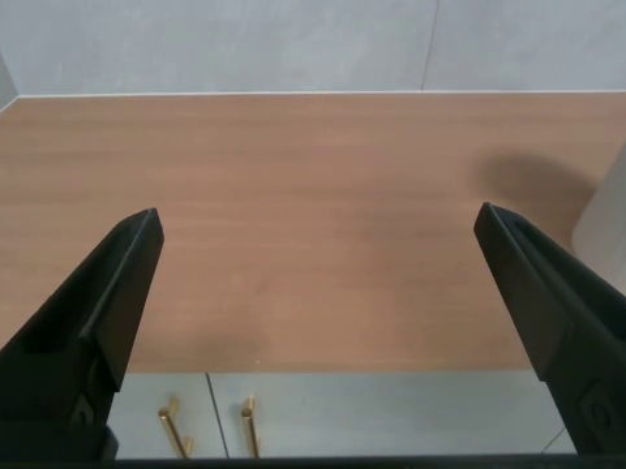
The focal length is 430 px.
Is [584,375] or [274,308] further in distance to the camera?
[274,308]

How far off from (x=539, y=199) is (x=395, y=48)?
1.218ft

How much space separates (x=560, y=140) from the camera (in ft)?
2.121

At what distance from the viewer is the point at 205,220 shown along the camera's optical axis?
0.475 m

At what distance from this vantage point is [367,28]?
0.705 m

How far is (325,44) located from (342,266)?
0.461m

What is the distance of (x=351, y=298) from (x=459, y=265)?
121 millimetres

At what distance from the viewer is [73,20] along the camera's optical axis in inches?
26.26

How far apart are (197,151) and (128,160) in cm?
9.6

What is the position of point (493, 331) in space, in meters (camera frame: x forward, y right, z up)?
(0.370, 0.156, -0.084)

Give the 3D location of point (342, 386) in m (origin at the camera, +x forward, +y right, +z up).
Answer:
(0.353, 0.024, -0.128)

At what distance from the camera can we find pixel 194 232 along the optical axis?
1.506 ft

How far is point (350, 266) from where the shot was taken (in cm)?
42.5

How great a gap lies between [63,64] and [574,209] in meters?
0.819

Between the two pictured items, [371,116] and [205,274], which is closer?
[205,274]

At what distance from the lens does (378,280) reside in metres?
0.412

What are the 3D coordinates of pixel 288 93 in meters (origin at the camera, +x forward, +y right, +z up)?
(0.767, -0.045, 0.258)

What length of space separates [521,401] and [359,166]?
33.3 cm

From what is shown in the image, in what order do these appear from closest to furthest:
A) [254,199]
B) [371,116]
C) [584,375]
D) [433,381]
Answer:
[584,375]
[433,381]
[254,199]
[371,116]

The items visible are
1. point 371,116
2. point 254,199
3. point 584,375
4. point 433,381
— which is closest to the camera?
point 584,375

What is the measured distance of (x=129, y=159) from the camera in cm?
57.8

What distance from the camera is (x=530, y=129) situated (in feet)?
2.204

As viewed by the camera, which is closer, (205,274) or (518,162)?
(205,274)
